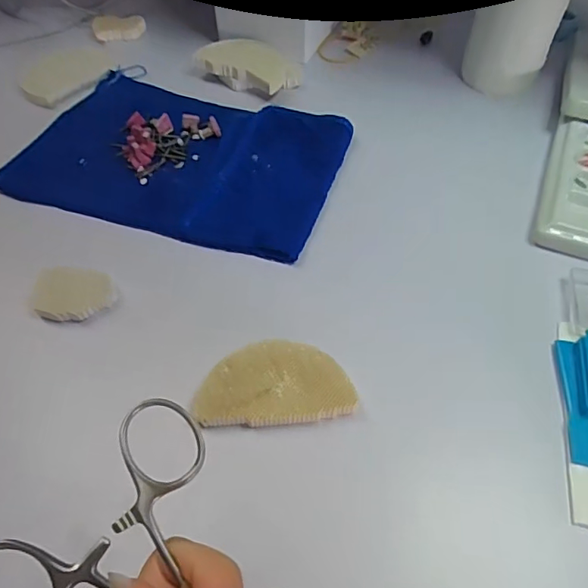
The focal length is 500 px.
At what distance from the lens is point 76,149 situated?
14.22 inches

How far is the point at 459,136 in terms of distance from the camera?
0.402 meters

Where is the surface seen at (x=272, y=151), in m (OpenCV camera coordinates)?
(-0.015, -0.101, 0.357)

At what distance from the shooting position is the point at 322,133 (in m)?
0.362

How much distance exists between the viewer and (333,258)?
16.53 inches

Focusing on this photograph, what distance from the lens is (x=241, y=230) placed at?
310 mm

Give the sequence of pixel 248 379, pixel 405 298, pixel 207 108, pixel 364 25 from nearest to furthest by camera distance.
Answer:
pixel 248 379 → pixel 207 108 → pixel 405 298 → pixel 364 25

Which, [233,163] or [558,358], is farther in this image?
[233,163]

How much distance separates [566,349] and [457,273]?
164mm

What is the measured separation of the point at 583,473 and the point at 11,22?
60.4cm

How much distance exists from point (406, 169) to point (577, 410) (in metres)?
0.230

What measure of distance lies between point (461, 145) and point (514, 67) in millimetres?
68

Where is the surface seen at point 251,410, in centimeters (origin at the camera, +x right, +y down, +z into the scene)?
(-2.0, 5.5, 23.8)

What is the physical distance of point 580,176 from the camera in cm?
33.0

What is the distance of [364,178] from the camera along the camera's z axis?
1.338ft

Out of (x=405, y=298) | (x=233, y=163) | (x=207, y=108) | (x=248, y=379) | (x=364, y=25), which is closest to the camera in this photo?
(x=248, y=379)

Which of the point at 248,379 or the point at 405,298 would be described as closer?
the point at 248,379

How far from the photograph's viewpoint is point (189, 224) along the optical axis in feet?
1.025

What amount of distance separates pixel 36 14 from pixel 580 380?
54.7cm

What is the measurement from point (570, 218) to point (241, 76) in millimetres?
265

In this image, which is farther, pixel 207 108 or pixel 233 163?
pixel 207 108

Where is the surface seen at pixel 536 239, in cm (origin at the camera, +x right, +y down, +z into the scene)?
(14.8, -3.3, 30.9)

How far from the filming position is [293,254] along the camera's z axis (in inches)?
11.83
